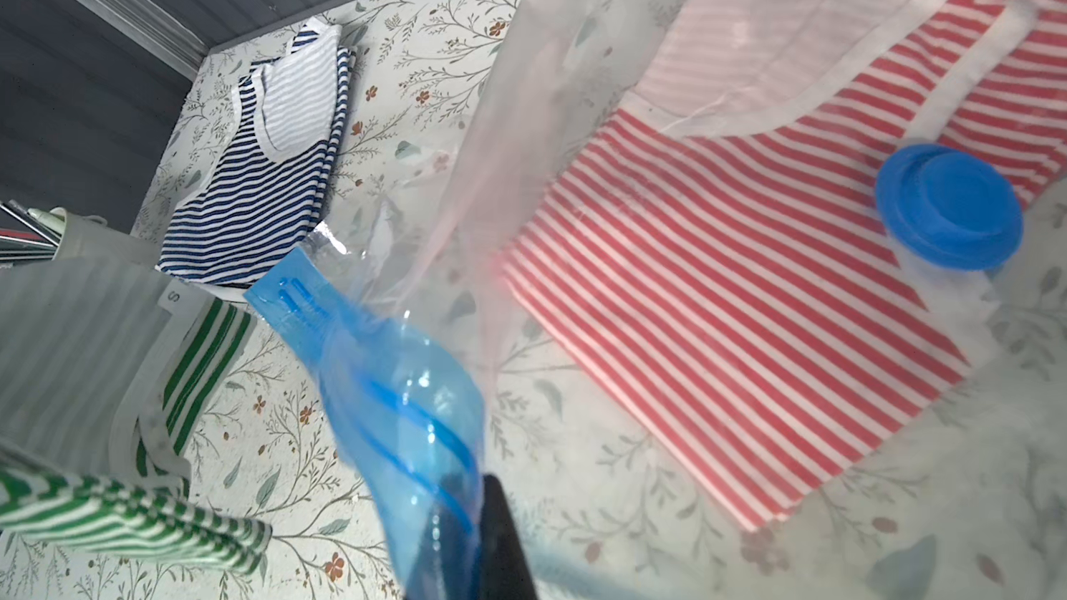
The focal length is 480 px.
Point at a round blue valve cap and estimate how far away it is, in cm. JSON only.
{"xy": [949, 207], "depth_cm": 19.6}
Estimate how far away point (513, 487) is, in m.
0.286
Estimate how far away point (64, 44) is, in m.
0.661
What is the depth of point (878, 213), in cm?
21.3
